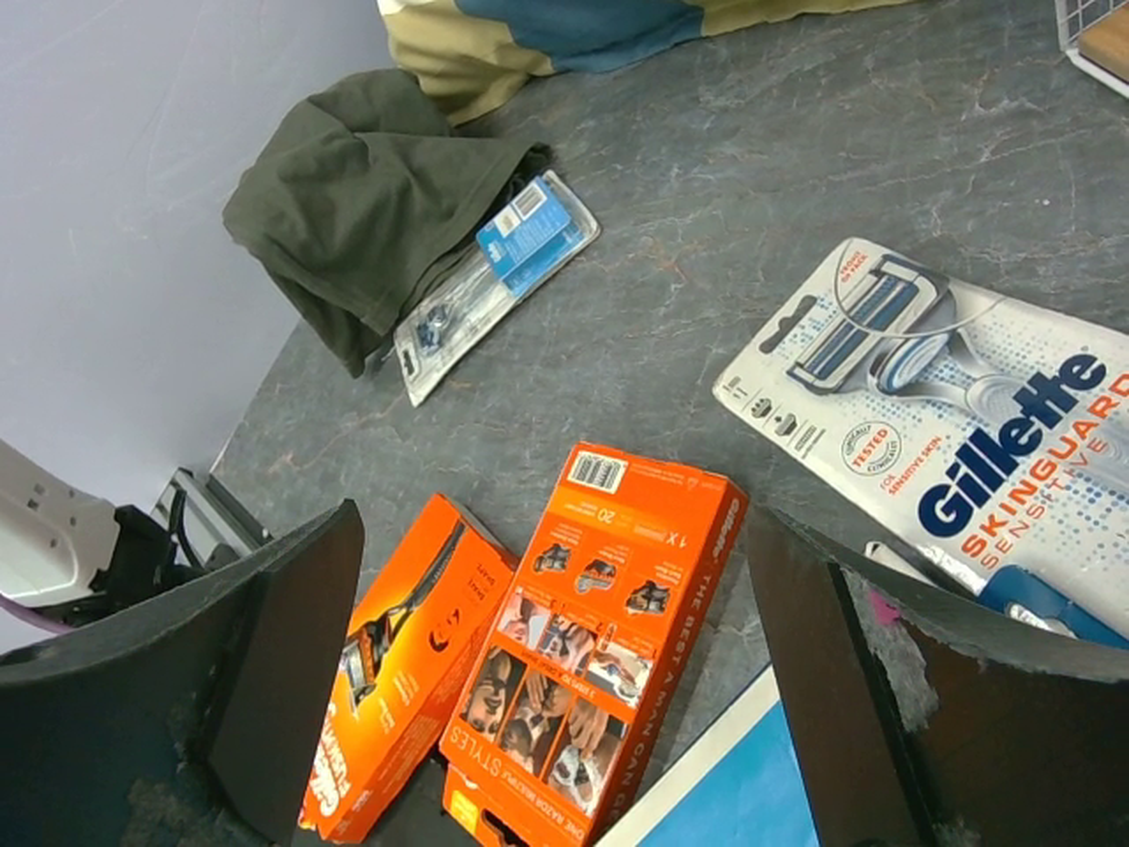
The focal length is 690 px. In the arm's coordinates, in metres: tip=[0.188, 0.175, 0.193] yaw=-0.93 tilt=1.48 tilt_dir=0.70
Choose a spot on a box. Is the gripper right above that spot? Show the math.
Box: at (551, 736)
Going straight down, the gripper lands at: (809, 668)
Offset right in the picture ~ -0.123 m
Offset up in the picture ~ -0.009 m
Picture right, in the arm's axes = (cos(yaw), sin(yaw)) = (cos(-0.93), sin(-0.93)) = (0.598, -0.802)
Picture up, in the arm's axes = (-sin(yaw), cos(yaw)) = (0.802, 0.598)
Move = offset right * picture right + offset up * picture up = -0.123 * (0.598, -0.802) + (-0.009) * (0.802, 0.598) = (-0.081, 0.093) m
Target = tip + move = (0.188, 0.175) + (-0.081, 0.093) = (0.107, 0.268) m
Distance to move = sqrt((-0.081)**2 + 0.093**2) = 0.123 m
Lined up (within 0.02 m)? 0.123 >= 0.02, so no
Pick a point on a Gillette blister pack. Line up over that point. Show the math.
Gillette blister pack: at (958, 406)
Going straight down, the gripper lands at: (809, 668)
Offset right in the picture ~ 0.077 m
Offset up in the picture ~ 0.086 m
Picture right, in the arm's axes = (cos(yaw), sin(yaw)) = (cos(-0.93), sin(-0.93)) = (0.598, -0.802)
Picture up, in the arm's axes = (-sin(yaw), cos(yaw)) = (0.802, 0.598)
Move = offset right * picture right + offset up * picture up = 0.077 * (0.598, -0.802) + 0.086 * (0.802, 0.598) = (0.115, -0.010) m
Target = tip + move = (0.188, 0.175) + (0.115, -0.010) = (0.303, 0.165) m
Distance to move = sqrt(0.115**2 + (-0.010)**2) = 0.115 m
Lined up to begin with (within 0.02 m)? 0.115 >= 0.02, so no
